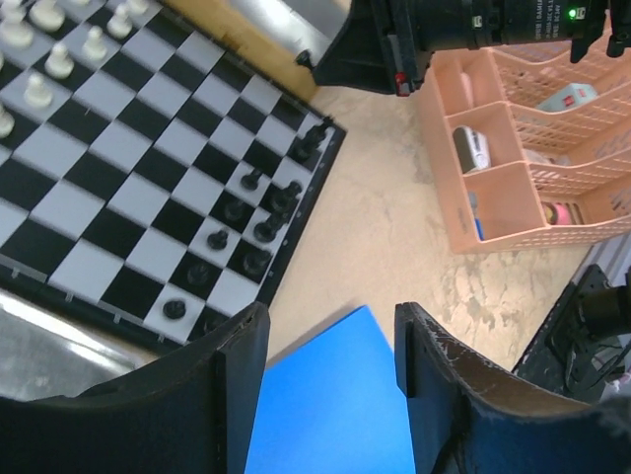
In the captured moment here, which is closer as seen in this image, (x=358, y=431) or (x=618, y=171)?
(x=358, y=431)

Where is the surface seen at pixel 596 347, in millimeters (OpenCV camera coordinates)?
(381, 149, 532)

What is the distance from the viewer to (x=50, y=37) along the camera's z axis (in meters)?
0.344

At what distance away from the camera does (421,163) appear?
0.518 meters

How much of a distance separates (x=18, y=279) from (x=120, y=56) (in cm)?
19.5

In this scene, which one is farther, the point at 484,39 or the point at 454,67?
the point at 454,67

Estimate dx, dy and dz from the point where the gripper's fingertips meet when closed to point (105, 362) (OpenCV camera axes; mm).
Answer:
(-147, 58, 149)

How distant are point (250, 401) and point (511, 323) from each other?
46.6cm

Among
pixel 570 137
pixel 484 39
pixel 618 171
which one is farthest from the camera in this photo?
pixel 570 137

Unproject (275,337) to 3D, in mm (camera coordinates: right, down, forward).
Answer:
(-33, 84, 360)

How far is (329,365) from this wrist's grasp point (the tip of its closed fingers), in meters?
0.225

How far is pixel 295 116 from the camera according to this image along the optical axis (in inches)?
16.94

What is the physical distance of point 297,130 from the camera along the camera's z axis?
1.393 ft

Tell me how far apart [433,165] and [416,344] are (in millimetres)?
448

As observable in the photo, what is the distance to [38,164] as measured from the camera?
1.018 feet

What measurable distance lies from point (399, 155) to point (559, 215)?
0.799 feet

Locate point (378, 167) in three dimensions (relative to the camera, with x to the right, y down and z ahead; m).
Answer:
(0.073, -0.080, 0.482)

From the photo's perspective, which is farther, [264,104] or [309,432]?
[264,104]

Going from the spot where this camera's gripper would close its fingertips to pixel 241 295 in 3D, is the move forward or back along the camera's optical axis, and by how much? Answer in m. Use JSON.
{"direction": "forward", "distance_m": 0.194}

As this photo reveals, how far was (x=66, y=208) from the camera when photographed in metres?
0.308

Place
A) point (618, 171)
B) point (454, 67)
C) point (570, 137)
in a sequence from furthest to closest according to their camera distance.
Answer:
point (570, 137)
point (618, 171)
point (454, 67)

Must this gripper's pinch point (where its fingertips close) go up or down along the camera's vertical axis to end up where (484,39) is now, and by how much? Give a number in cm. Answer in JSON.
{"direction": "up", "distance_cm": 15.5}

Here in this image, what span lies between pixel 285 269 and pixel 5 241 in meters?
0.190

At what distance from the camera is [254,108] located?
410 millimetres

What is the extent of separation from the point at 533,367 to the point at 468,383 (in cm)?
48.8

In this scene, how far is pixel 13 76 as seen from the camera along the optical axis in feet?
1.058

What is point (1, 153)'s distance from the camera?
30.3cm
